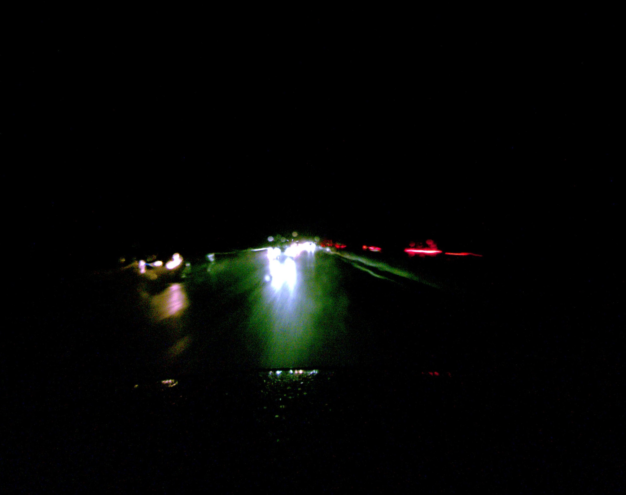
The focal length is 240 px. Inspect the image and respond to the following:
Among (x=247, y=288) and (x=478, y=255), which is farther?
(x=478, y=255)

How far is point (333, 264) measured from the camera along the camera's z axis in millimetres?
18415

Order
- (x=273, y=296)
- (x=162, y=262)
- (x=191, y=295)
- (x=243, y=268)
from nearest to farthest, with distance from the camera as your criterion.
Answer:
(x=273, y=296)
(x=191, y=295)
(x=162, y=262)
(x=243, y=268)

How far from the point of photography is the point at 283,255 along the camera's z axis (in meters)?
28.7

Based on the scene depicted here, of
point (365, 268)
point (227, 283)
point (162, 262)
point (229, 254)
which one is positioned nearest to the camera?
point (227, 283)

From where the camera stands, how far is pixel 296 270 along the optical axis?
15267 mm

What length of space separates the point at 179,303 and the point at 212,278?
5563 mm

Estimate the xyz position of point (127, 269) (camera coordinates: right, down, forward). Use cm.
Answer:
(-1561, 187, 2008)

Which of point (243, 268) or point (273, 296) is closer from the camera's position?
point (273, 296)

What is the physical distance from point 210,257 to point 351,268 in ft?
29.9

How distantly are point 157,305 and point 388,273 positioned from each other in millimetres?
8364

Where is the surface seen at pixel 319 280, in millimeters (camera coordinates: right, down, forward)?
(291, 1472, 10693)

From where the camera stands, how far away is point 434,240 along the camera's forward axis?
71.4 m

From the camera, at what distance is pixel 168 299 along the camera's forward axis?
26.1ft

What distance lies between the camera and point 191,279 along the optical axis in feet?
42.2

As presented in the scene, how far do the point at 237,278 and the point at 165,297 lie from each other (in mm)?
4256

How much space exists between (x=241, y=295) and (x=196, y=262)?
6.82 metres

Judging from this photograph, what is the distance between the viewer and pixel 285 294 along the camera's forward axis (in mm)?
8100

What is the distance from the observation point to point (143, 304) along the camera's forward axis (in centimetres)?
727

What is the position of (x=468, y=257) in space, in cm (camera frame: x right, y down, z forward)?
(1176, 78, 1848)

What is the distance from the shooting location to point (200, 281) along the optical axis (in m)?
11.6

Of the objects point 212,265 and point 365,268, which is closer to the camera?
point 365,268

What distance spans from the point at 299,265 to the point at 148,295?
10944 millimetres
